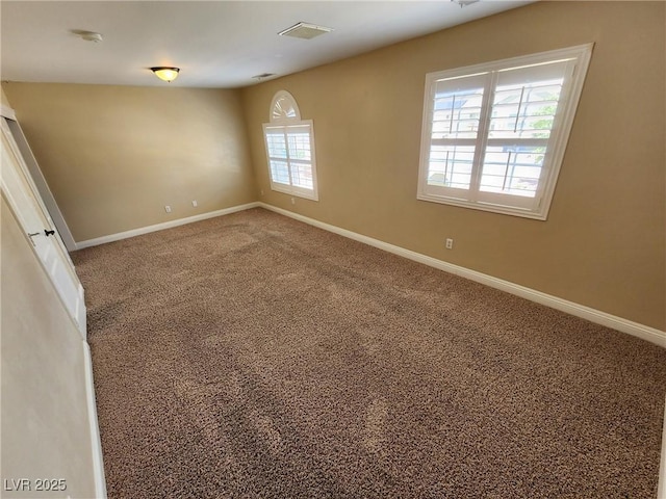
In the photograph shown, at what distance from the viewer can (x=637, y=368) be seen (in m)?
1.87

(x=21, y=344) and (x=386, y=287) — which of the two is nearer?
(x=21, y=344)

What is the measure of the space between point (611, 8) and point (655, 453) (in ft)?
8.56

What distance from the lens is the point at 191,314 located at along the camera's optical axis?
8.78 feet

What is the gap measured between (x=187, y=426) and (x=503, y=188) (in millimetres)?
3047

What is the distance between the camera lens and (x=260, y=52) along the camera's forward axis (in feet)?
9.39

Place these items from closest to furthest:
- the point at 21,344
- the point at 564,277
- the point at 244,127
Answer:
the point at 21,344 < the point at 564,277 < the point at 244,127

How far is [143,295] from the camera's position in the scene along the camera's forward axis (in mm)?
3020

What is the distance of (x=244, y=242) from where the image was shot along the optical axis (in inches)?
171

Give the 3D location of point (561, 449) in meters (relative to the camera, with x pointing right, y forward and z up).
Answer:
(1.21, 1.45, -1.06)

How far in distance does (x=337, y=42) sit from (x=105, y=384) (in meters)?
3.49

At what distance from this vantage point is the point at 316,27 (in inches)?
88.2

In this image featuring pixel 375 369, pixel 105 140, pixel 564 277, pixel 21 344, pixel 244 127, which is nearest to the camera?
pixel 21 344

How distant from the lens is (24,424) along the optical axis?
94 cm

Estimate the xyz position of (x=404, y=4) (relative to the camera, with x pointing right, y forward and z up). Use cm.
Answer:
(50, 192, 171)

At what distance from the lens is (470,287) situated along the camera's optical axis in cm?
290

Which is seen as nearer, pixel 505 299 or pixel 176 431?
pixel 176 431

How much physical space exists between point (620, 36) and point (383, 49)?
1.97 meters

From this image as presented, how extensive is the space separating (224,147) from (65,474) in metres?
5.40

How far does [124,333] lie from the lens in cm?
245

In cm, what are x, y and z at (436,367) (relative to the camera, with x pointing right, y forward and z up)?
(74, 197, -85)

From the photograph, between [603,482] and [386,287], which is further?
[386,287]

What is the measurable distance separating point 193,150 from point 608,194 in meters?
5.75
